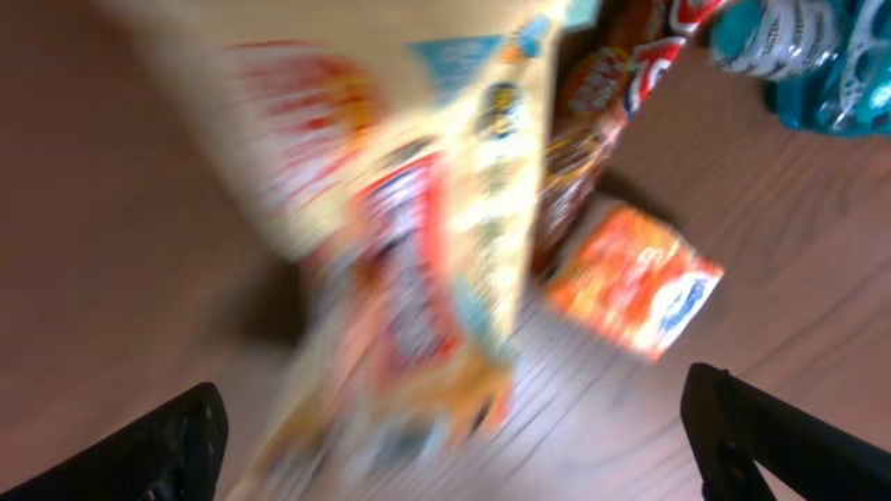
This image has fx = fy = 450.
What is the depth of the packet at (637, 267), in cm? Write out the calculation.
Actual size ≈ 5.5 cm
Edge pixels: (596, 333), (664, 226)
Apparent size = √((664 − 596)² + (333 − 226)²) = 127 px
Depth = focal length × actual size ÷ apparent size = 450 × 5.5 ÷ 127 = 19.5 cm
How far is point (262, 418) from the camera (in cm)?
18.7
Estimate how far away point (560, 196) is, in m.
0.174
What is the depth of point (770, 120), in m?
0.211
